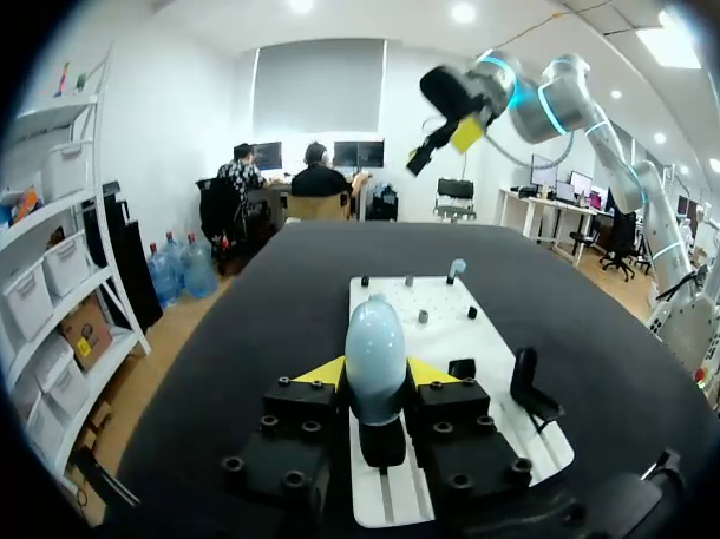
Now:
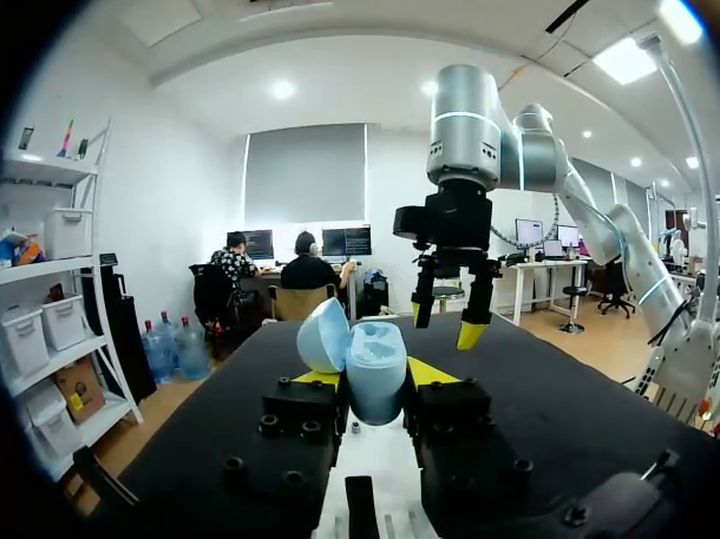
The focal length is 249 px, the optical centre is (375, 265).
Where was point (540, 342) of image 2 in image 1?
[566, 266]
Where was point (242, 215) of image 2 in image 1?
[250, 127]
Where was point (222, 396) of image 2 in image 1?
[257, 296]
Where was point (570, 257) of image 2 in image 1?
[580, 205]
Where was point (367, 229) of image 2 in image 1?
[381, 143]
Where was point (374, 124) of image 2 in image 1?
[395, 40]
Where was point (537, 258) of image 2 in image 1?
[549, 197]
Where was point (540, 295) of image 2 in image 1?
[545, 234]
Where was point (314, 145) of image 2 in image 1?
[329, 58]
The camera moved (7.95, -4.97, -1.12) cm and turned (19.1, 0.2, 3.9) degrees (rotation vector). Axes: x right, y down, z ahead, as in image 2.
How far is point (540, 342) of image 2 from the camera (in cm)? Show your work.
Match in image 1: (566, 266)
Lens distortion: too large to triangulate
Depth by eye ≈ 43.6 cm
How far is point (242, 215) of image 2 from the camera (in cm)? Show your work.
Match in image 1: (250, 127)
Lens distortion: too large to triangulate
Depth by eye ≈ 267.0 cm
